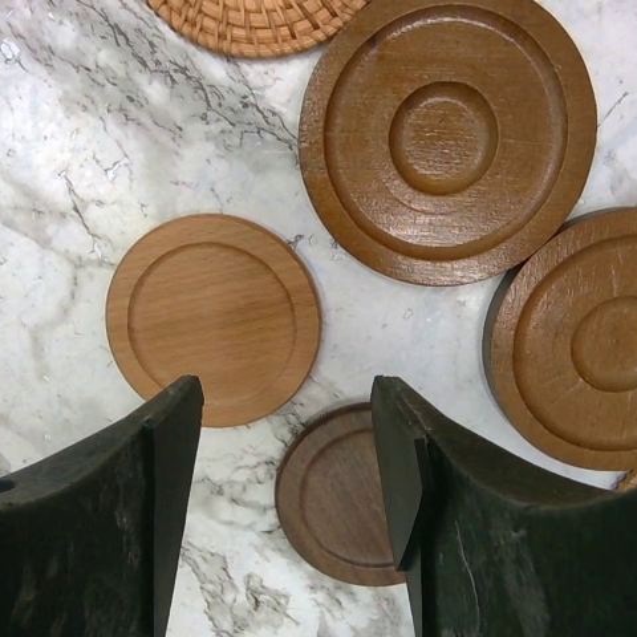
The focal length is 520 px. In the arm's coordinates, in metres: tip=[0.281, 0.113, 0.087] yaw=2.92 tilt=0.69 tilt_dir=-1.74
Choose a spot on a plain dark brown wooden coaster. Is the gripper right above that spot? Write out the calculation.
Plain dark brown wooden coaster: at (329, 503)
Where the gripper would land: (297, 334)
Offset right in the picture ≈ 0.015 m
Offset up in the picture ≈ -0.079 m
Picture right, in the arm's axes = (cos(yaw), sin(yaw)) = (cos(2.92), sin(2.92)) = (-0.976, 0.220)
Picture up, in the arm's axes = (-sin(yaw), cos(yaw)) = (-0.220, -0.976)
Move = offset right * picture right + offset up * picture up = 0.015 * (-0.976, 0.220) + (-0.079) * (-0.220, -0.976) = (0.003, 0.080) m
Goal = tip + move = (0.281, 0.113) + (0.003, 0.080) = (0.284, 0.193) m
Distance to move = sqrt(0.003^2 + 0.080^2) = 0.080 m
Lined up (within 0.02 m)? 0.080 >= 0.02, so no
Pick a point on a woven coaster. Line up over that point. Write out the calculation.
Woven coaster: at (232, 27)
Where the gripper would land: (297, 334)
Offset right in the picture ≈ -0.023 m
Offset up in the picture ≈ 0.116 m
Picture right, in the arm's axes = (cos(yaw), sin(yaw)) = (cos(2.92), sin(2.92)) = (-0.976, 0.220)
Picture up, in the arm's axes = (-sin(yaw), cos(yaw)) = (-0.220, -0.976)
Move = offset right * picture right + offset up * picture up = -0.023 * (-0.976, 0.220) + 0.116 * (-0.220, -0.976) = (-0.003, -0.118) m
Goal = tip + move = (0.281, 0.113) + (-0.003, -0.118) = (0.278, -0.005) m
Distance to move = sqrt((-0.003)^2 + (-0.118)^2) = 0.118 m
Lined up to begin with (within 0.02 m)? 0.118 >= 0.02, so no
